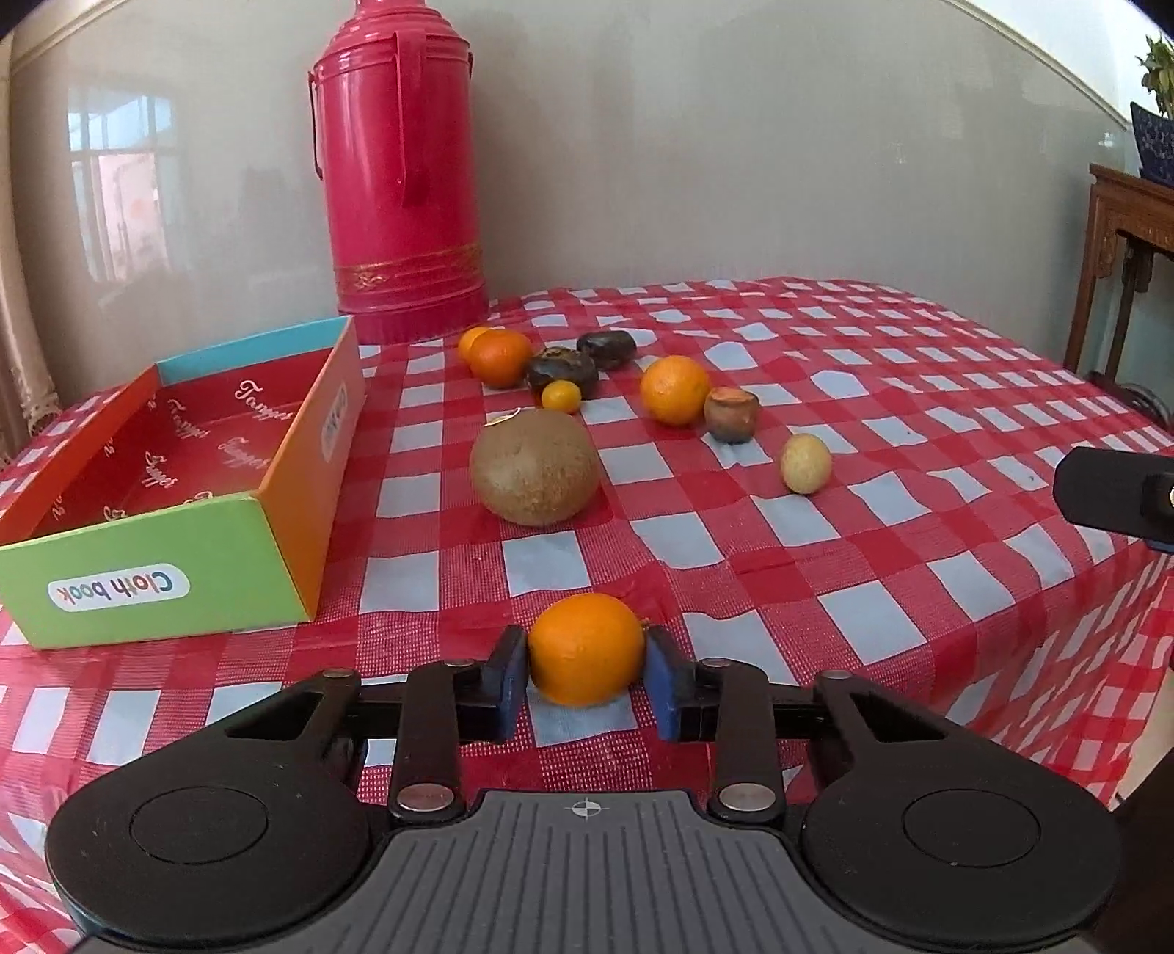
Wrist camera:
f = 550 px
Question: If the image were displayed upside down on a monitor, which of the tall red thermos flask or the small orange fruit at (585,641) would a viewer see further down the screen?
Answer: The tall red thermos flask.

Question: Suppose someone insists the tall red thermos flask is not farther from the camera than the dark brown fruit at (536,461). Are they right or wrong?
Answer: Wrong.

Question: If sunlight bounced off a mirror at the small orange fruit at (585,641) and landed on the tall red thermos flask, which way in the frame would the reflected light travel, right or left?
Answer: Left.

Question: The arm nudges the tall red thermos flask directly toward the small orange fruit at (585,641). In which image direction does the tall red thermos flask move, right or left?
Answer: Right.

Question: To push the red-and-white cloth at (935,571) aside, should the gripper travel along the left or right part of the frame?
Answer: Right.

